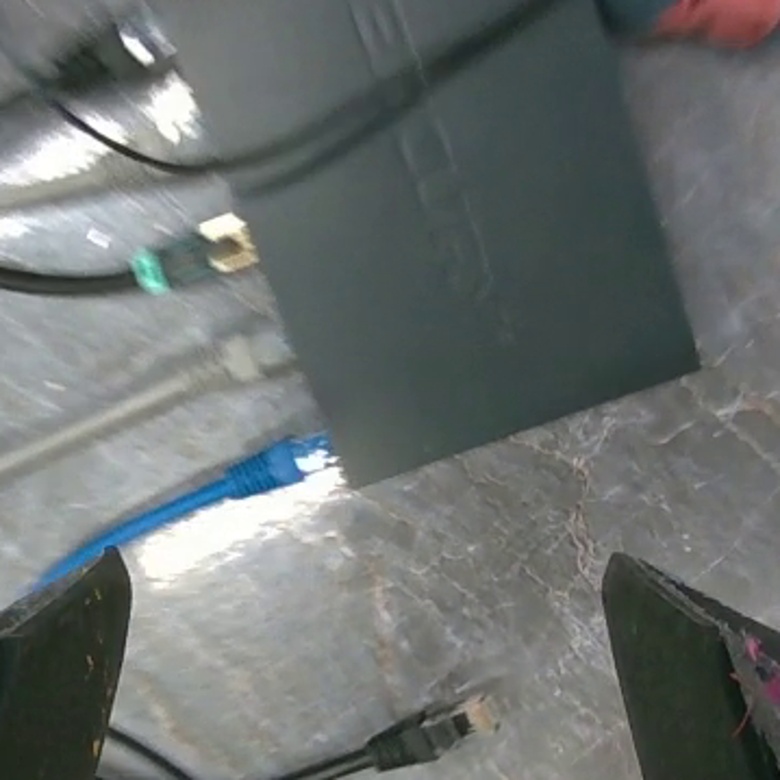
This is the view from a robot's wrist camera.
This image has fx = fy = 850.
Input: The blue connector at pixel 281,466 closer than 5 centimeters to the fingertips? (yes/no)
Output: No.
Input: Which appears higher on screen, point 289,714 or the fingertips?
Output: The fingertips.
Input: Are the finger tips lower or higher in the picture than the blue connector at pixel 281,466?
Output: Lower.
